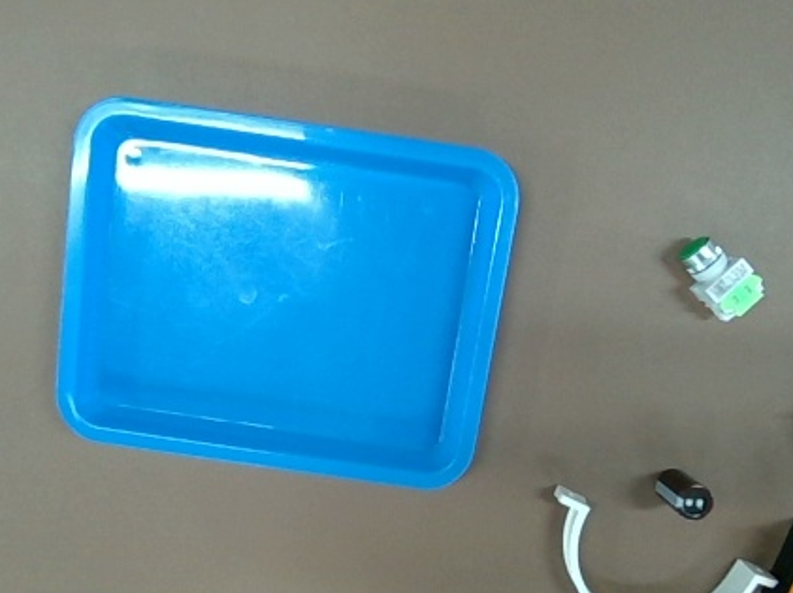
If the arm reached for the image centre instead of the capacitor located at (688, 499), which way would it need to shift to reach the capacitor located at (688, 499), left or right? right
Which half of the photo should I crop off to remove the capacitor located at (688, 499), right or left? right
